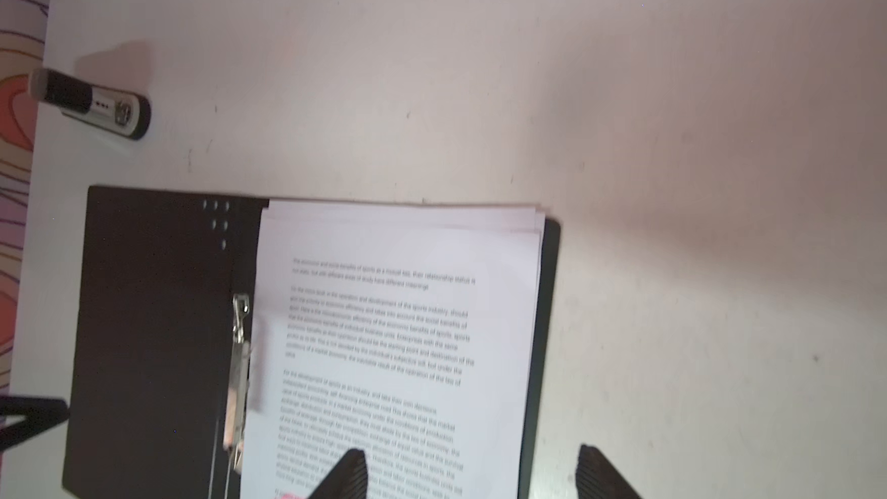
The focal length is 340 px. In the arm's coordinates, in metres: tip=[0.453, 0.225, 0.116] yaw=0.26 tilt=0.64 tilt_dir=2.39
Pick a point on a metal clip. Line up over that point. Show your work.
Metal clip: at (241, 381)
Going straight down, the gripper lands at: (532, 380)
Gap right in the picture ≈ -0.226 m
Gap up in the picture ≈ -0.017 m
Picture right, in the arm's axes = (cos(yaw), sin(yaw)) = (cos(0.26), sin(0.26)) = (0.966, 0.257)
Picture up, in the arm's axes = (-sin(yaw), cos(yaw)) = (-0.257, 0.966)
Move = gap right × picture right + gap up × picture up = -0.226 × (0.966, 0.257) + (-0.017) × (-0.257, 0.966) = (-0.214, -0.075) m
Target = tip + move = (0.453, 0.225) + (-0.214, -0.075) = (0.239, 0.150) m
Distance to move = √((-0.214)² + (-0.075)²) = 0.227 m
Already lined up (within 0.02 m)? 0.227 ≥ 0.02, so no
